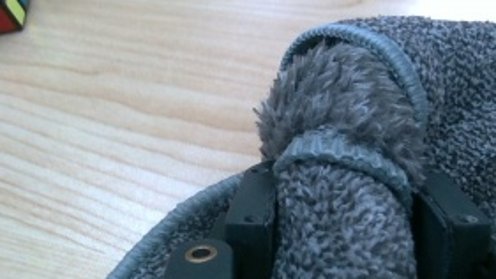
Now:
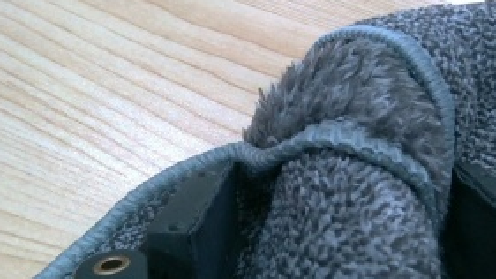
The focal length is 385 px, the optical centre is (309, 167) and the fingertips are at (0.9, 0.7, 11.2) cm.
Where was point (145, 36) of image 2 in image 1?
[110, 130]
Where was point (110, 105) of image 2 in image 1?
[86, 194]
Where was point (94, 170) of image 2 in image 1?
[77, 251]
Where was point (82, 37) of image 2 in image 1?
[58, 140]
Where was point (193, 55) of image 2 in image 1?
[151, 141]
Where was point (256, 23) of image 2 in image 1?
[203, 105]
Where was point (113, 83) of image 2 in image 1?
[87, 175]
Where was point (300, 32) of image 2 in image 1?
[240, 108]
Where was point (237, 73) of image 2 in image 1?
[189, 151]
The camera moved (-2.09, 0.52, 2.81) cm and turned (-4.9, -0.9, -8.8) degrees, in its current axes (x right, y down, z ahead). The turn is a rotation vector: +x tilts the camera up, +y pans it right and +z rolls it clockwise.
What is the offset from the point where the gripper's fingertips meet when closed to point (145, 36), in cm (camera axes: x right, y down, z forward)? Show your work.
Same point in image 1: (110, 130)
Lens distortion: small
With the camera's turn undone = (110, 130) rotated by (4.9, 0.9, 8.8) degrees = (125, 67)
Parallax in y = 67 - 36 = 31 px
Pixels from centre = 67 - 167 = -100 px
Depth = (focal length · move down - pixels from centre · move ahead) / parallax = (385 · 0.52 - (-100) · 2.81) / 31 = (200.2 - (-281)) / 31 = 481.2 / 31 = 15.5 cm
Right of the camera = (x - centre x) · depth / focal length = (145 - 309) · 15.5 / 385 = -6.6 cm
Down from the camera = (y - centre y) · depth / focal length = (36 - 167) · 15.5 / 385 = -5.3 cm
Offset = (right, down, depth) - fingertips = (-6.6, -5.3, 15.5) - (0.9, 0.7, 11.2) = (-7.5, -6.0, 4.3) cm
Between the fingers? no
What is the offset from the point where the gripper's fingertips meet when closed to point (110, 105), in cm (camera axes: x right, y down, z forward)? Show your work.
Same point in image 1: (86, 194)
Lens distortion: small, but there's too little parallax to triangulate reliably
Depth ≈ 13.1 cm
Right of the camera = (x - centre x) · depth / focal length = (110 - 309) · 13.1 / 385 = -6.8 cm
Down from the camera = (y - centre y) · depth / focal length = (105 - 167) · 13.1 / 385 = -2.1 cm
Offset = (right, down, depth) - fingertips = (-6.8, -2.1, 13.1) - (0.9, 0.7, 11.2) = (-7.7, -2.8, 1.9) cm
Between the fingers? no
